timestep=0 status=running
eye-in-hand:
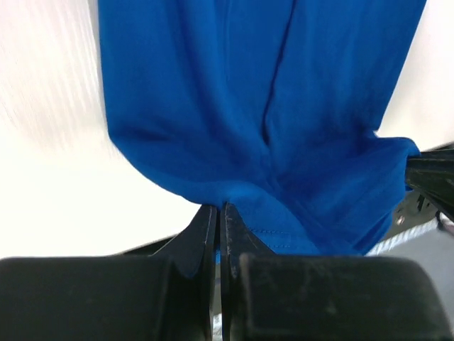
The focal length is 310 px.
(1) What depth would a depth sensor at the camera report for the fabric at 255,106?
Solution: From the lens, the fabric at 255,106 is about 22.2 cm away.
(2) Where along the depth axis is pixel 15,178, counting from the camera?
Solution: In this image, the depth of pixel 15,178 is roughly 17.9 cm.
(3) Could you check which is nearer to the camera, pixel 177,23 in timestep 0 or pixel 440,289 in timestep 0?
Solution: Between pixel 177,23 in timestep 0 and pixel 440,289 in timestep 0, the lens is nearest to pixel 177,23 in timestep 0.
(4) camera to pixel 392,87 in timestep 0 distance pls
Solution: The z-distance from the camera to pixel 392,87 in timestep 0 is 26.2 cm.
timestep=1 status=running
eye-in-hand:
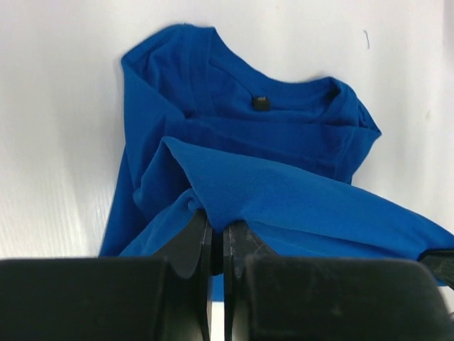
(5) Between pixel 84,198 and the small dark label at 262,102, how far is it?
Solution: The actual distance between the small dark label at 262,102 and pixel 84,198 is close to 17.9 cm.
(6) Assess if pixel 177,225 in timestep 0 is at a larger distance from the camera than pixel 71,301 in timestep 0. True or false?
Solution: True
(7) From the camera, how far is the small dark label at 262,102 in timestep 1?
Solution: Looking through the camera, the small dark label at 262,102 in timestep 1 is about 29.1 cm away.
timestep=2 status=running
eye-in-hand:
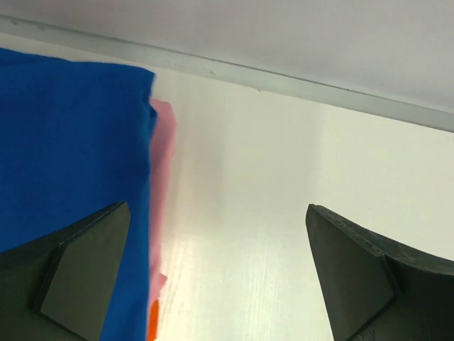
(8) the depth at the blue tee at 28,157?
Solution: The z-distance from the camera to the blue tee at 28,157 is 20.3 cm.
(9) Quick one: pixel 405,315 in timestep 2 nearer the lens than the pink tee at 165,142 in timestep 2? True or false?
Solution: True
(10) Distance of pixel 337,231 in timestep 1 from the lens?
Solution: The camera is separated from pixel 337,231 in timestep 1 by 18.7 cm.
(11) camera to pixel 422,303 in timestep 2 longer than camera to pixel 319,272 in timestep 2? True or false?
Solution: False
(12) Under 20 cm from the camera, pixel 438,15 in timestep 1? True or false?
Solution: False
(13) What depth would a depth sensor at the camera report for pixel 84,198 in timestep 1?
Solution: Pixel 84,198 in timestep 1 is at a depth of 24.6 cm.
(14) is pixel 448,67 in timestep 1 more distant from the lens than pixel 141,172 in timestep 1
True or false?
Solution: True
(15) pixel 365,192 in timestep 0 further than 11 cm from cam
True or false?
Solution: True
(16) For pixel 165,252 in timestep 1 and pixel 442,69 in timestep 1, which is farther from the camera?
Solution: Comparing how far pixel 165,252 in timestep 1 and pixel 442,69 in timestep 1 are from the camera, the farther is pixel 442,69 in timestep 1.
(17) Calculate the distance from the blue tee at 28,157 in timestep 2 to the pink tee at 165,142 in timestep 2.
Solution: In the real scene, the blue tee at 28,157 in timestep 2 and the pink tee at 165,142 in timestep 2 are separated by 9.5 cm, point to point.
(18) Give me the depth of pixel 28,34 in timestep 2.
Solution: Looking through the camera, pixel 28,34 in timestep 2 is about 23.1 cm away.
